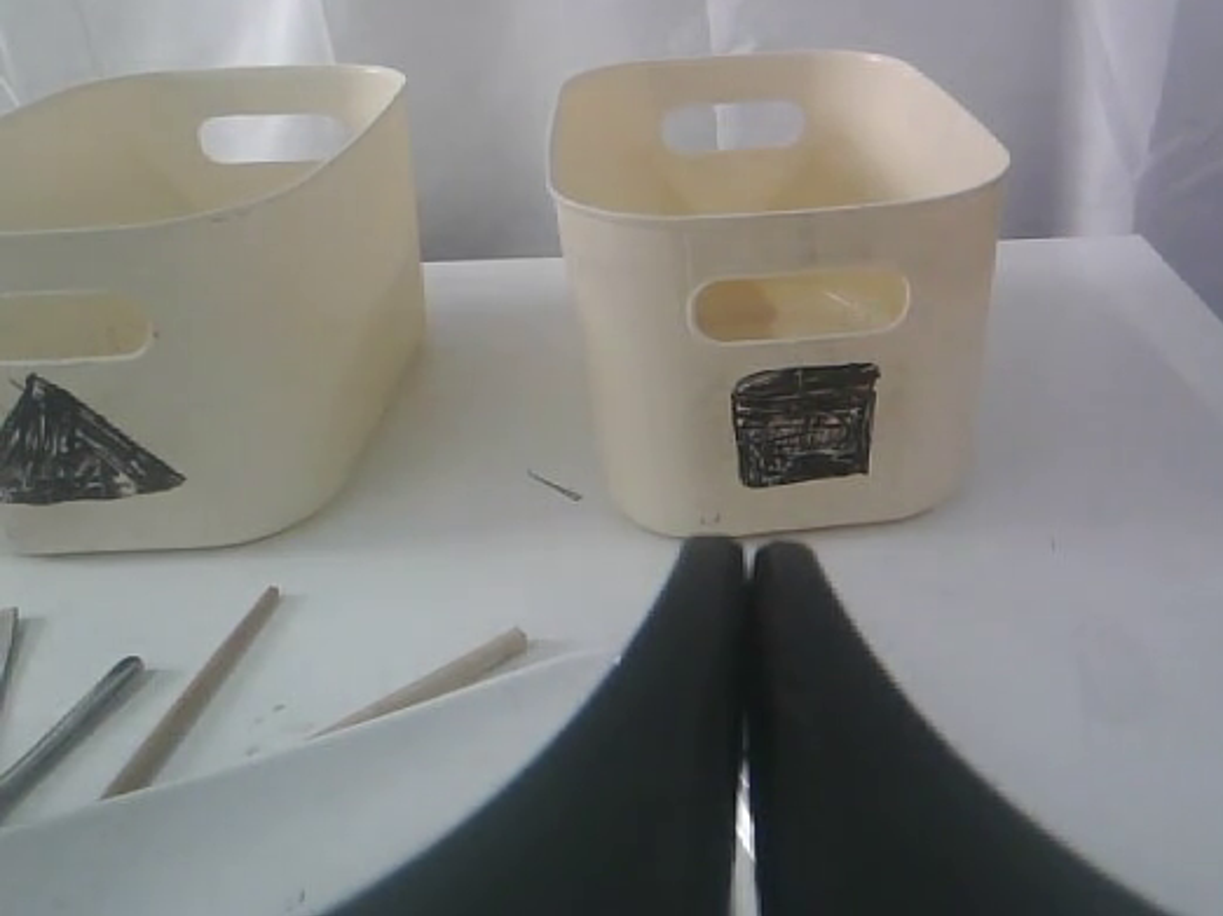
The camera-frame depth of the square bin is three hundred eighty-one millimetres.
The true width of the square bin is one hundred forty-eight millimetres.
